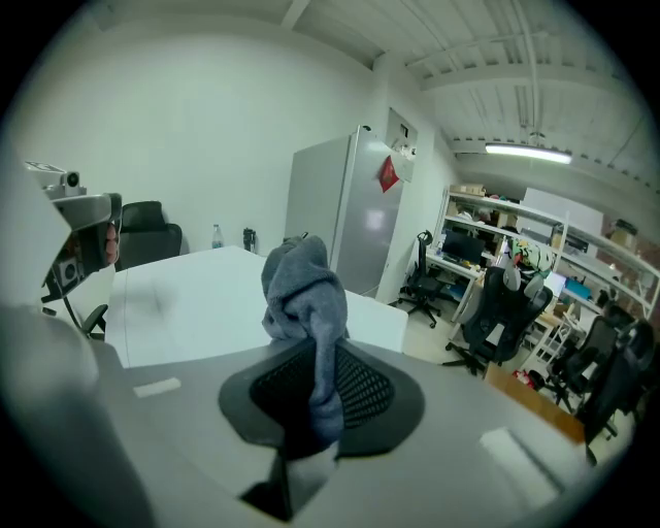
Report the depth value at the surface at (402, 212). In feet, please. A rough figure will do.
5

Report the depth value at the surface at (436, 234). In feet, please. A rough figure will do.
8

Report the depth value at the surface at (306, 119). In feet, please. A rough figure will do.
3

Report the depth value at the surface at (363, 295). In feet, please. A rough figure will do.
3

Report the depth value at the surface at (454, 292). In feet, please. A rough figure will do.
7

Report the depth value at the surface at (450, 236). In feet, please. A rough figure will do.
7

What is the direct line distance between the surface at (306, 119) and the surface at (372, 224)? In feet, please. A rough figure will do.
3

Pick the nearer of the surface at (372, 224) and the cloth at (302, 293).
cloth at (302, 293)

